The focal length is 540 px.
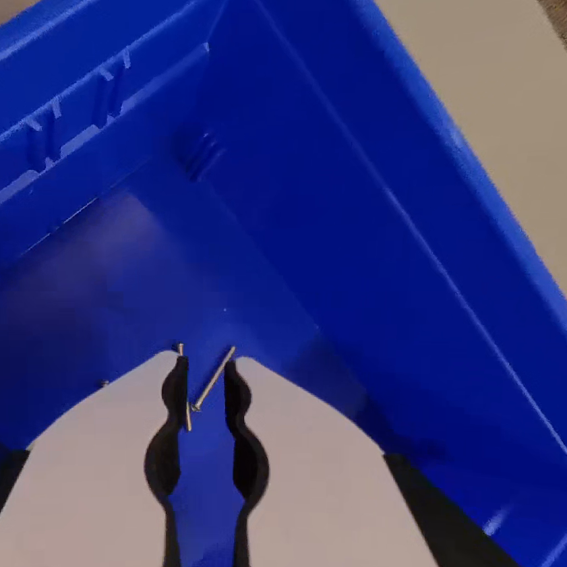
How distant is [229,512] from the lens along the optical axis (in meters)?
0.211

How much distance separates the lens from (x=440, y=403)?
0.218 meters

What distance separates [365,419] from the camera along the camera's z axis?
0.248m

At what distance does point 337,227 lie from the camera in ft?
0.656

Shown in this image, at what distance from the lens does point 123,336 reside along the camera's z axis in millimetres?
208

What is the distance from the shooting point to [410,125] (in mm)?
161

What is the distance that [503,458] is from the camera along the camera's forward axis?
0.210 metres

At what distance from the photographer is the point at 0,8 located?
0.708 ft

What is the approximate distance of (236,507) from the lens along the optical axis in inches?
8.38
